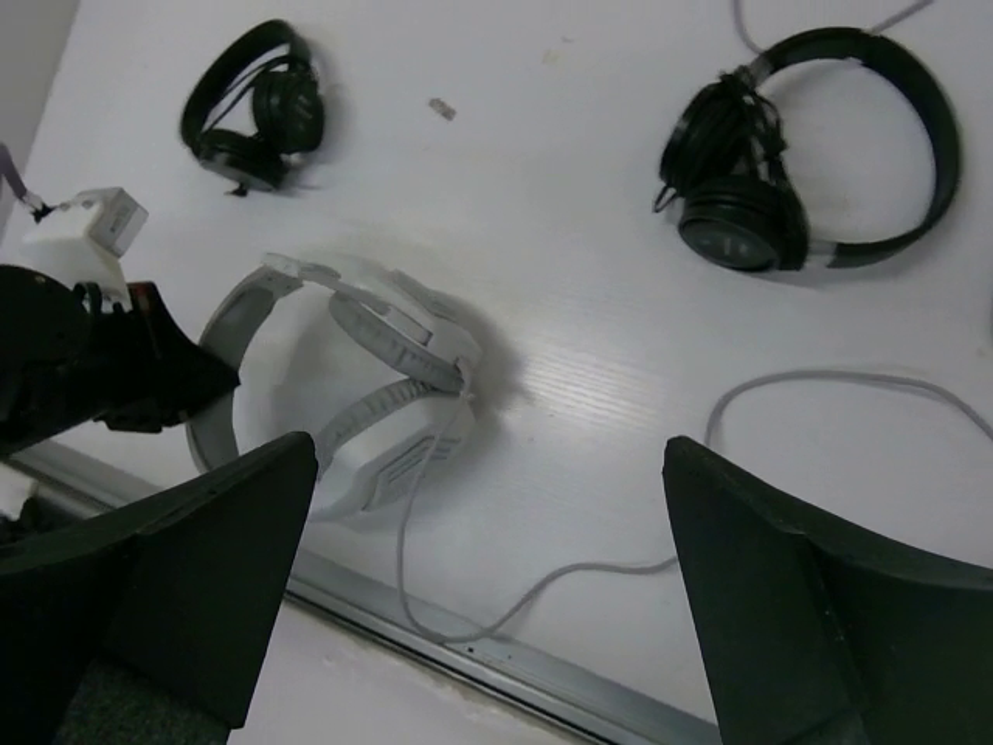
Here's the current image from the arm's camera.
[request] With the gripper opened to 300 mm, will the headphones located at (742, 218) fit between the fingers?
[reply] Yes.
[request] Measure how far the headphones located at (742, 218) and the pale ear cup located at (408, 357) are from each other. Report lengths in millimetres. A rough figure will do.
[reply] About 218 mm.
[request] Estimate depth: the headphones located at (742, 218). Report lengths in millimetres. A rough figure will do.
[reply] About 356 mm.
